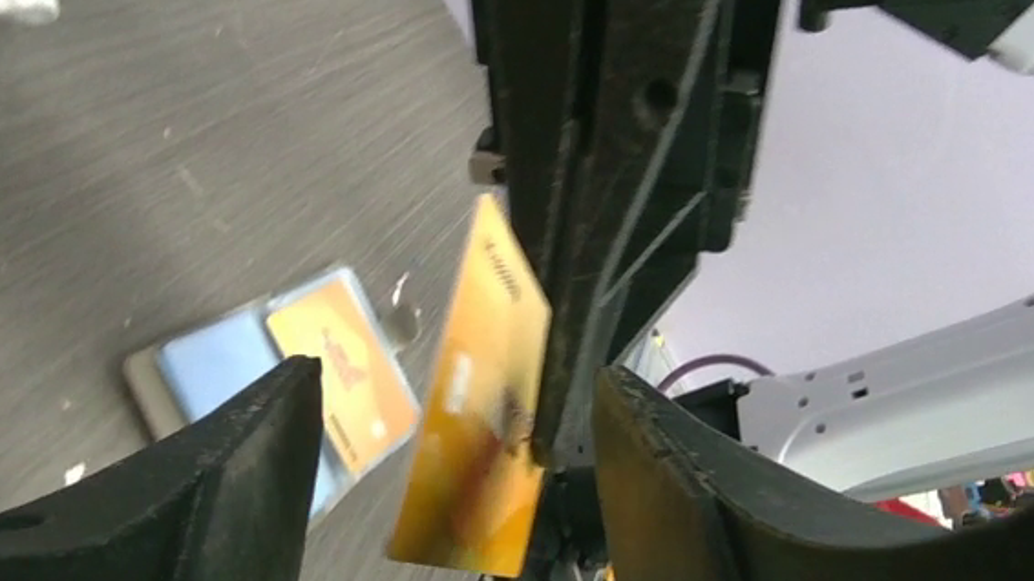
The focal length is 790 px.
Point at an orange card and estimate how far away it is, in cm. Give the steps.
Position in the image: (479, 408)
Edge pixels: (452, 569), (529, 266)
Apparent span = √((529 − 452)² + (569 − 266)²) = 313 px
Actual span ≈ 5.7 cm
Distance from the camera = focal length × actual span / apparent span = 790 × 5.7 / 313 = 14.4 cm
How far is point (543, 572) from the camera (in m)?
0.479
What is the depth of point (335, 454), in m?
0.374
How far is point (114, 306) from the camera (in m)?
0.323
